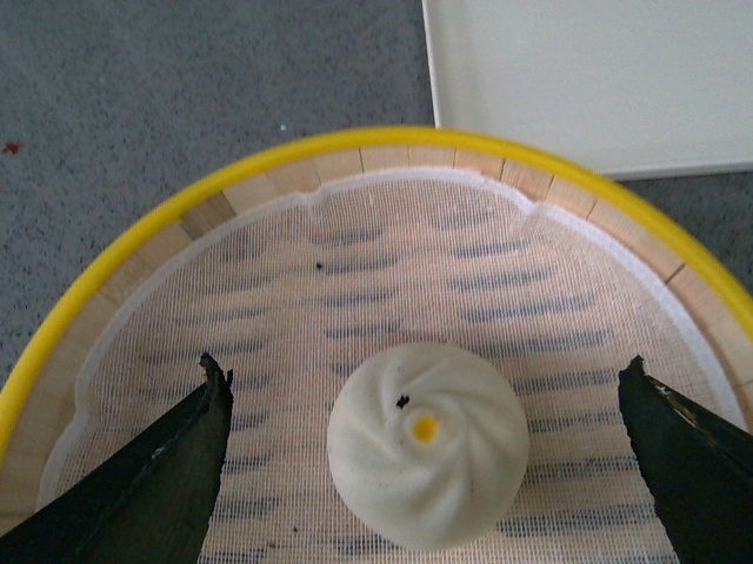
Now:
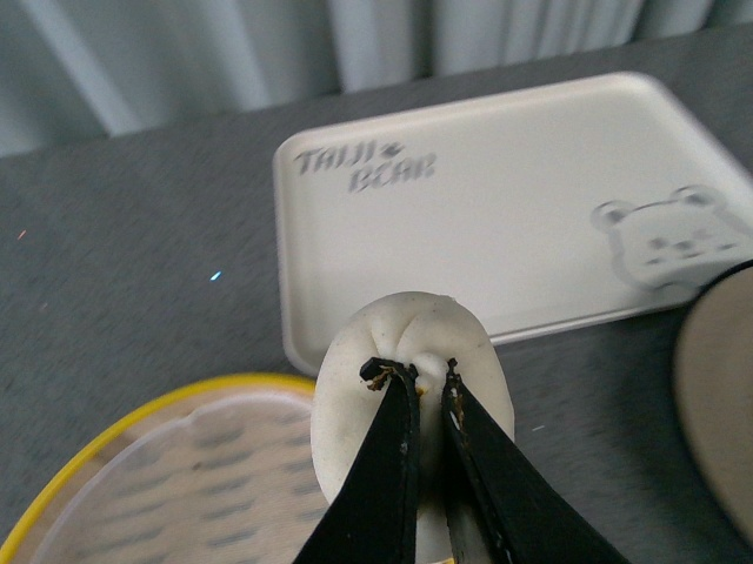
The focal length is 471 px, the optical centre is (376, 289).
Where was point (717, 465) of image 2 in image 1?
out of view
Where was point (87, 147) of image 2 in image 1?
out of view
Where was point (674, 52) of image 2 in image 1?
out of view
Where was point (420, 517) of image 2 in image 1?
on the gripper
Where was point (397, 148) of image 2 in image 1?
out of view
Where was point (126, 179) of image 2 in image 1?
out of view
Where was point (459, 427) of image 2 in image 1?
on the gripper
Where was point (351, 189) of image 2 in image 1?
out of view
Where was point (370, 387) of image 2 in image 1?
moved
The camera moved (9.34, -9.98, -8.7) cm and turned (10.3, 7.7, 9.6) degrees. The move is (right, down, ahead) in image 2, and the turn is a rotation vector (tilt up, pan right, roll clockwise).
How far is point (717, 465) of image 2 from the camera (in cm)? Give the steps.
Match in image 1: out of view, so can't triangulate
Depth ≈ 24.4 cm
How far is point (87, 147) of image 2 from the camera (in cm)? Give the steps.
Match in image 1: out of view, so can't triangulate
Depth ≈ 52.5 cm
